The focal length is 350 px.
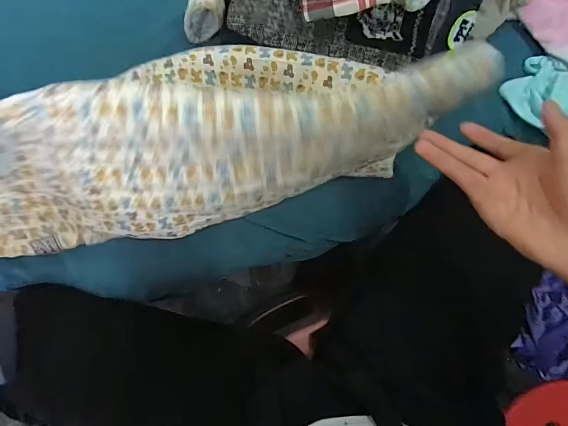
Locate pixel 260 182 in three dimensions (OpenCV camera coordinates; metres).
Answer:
(-0.026, -0.033, 0.367)

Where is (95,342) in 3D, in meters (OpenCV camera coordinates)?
(-0.246, 0.167, 0.447)

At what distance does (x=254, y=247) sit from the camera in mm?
472

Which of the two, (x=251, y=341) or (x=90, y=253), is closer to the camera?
(x=90, y=253)

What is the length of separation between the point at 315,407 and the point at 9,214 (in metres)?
0.514

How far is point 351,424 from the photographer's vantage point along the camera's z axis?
1.417ft

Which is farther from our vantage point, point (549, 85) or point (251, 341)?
point (251, 341)

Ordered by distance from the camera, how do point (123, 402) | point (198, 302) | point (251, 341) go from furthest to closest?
1. point (198, 302)
2. point (251, 341)
3. point (123, 402)

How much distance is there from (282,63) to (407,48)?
0.160 m

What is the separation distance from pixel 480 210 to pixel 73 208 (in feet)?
1.310

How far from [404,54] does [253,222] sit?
0.279m

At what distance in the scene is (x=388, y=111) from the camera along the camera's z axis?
1.316 ft

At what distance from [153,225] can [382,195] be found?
0.294 meters

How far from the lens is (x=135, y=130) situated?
0.986 feet

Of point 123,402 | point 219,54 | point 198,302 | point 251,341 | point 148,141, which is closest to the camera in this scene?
point 148,141

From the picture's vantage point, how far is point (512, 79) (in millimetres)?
487

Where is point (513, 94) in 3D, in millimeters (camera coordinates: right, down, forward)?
(297, -156, 484)

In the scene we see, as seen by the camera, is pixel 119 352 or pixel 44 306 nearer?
pixel 44 306

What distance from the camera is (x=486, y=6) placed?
49.2 cm

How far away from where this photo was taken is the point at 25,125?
0.305 meters

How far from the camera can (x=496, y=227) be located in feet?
0.942

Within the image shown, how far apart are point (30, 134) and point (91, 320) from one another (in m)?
0.258

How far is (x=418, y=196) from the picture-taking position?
0.497m
